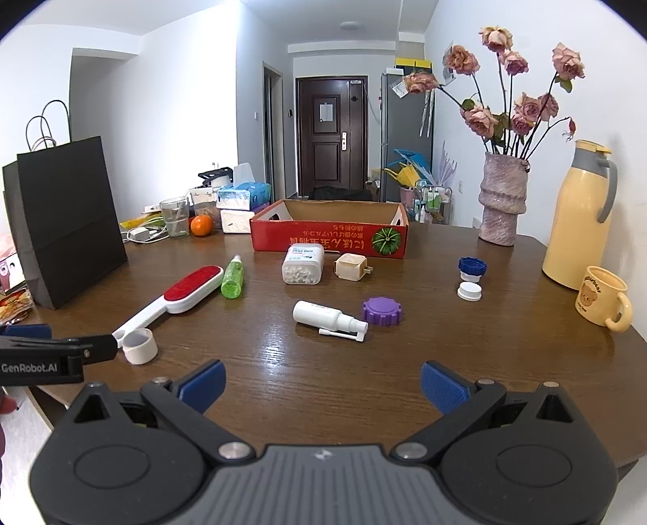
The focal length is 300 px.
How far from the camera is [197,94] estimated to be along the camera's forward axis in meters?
2.404

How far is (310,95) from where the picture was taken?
4.096m

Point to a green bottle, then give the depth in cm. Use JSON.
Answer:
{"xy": [233, 277], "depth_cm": 45.9}

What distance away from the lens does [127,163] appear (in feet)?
9.379

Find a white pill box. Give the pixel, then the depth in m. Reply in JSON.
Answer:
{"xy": [303, 264], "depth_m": 0.478}

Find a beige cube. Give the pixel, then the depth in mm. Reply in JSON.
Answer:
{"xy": [351, 267], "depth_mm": 496}

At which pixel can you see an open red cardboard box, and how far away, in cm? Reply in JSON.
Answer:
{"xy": [330, 238], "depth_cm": 59.4}

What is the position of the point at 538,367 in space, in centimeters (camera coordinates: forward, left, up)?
(29.6, -26.4, -9.3)

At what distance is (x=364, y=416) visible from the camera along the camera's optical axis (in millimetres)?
262

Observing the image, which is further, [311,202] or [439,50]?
[439,50]

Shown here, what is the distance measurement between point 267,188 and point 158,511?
840 mm

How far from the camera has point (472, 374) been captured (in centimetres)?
30.0

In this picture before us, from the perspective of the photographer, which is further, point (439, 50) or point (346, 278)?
point (439, 50)

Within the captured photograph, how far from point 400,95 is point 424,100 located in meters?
0.255

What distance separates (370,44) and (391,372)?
16.167ft

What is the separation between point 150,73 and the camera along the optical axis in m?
2.292

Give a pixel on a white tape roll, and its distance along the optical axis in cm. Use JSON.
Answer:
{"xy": [139, 345], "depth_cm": 33.5}

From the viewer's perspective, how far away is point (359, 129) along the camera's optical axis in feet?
14.001

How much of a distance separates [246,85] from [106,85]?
6.572ft

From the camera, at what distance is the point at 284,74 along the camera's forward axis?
11.851 feet

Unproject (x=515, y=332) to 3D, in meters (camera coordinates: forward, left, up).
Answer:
(0.364, -0.271, -0.057)

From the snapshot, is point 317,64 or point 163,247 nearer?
point 163,247

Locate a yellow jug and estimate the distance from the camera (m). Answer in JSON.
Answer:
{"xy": [578, 218], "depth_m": 0.421}
